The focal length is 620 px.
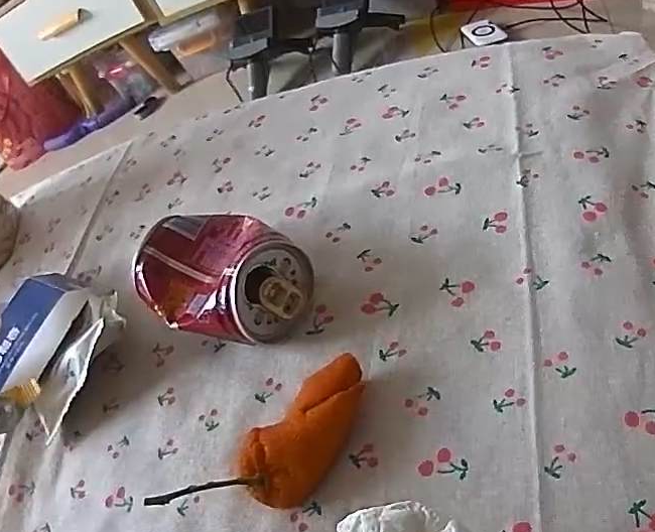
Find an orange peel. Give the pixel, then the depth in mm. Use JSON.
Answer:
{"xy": [305, 442], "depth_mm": 229}

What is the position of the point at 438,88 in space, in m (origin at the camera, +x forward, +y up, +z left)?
(0.383, 0.116, -0.066)

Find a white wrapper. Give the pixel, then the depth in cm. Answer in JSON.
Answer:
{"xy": [83, 365], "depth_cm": 31.5}

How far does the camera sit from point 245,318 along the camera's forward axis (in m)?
0.28

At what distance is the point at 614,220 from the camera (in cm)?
26.7

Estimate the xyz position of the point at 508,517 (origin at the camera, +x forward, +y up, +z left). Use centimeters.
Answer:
(19.4, -8.6, -6.2)

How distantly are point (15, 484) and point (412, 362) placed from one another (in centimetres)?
23.3

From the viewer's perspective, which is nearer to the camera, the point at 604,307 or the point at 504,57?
the point at 604,307

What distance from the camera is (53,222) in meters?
0.47

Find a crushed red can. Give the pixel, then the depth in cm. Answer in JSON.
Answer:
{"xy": [218, 277], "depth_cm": 29.4}

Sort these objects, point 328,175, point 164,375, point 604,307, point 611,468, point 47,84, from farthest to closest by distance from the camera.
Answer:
point 47,84
point 328,175
point 164,375
point 604,307
point 611,468

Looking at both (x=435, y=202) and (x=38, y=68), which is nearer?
(x=435, y=202)

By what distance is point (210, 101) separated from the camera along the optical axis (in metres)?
1.27

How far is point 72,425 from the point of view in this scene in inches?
12.56

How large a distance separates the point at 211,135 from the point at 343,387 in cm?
27.5

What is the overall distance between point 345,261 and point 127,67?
1.28 metres

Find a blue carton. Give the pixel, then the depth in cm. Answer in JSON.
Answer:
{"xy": [17, 340], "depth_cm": 33.6}

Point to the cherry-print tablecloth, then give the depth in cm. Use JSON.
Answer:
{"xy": [618, 349], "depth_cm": 22.2}

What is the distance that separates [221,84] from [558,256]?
1.17 metres

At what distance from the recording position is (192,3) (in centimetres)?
117.6

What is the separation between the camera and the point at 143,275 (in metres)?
0.31

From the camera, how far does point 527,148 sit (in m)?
0.32
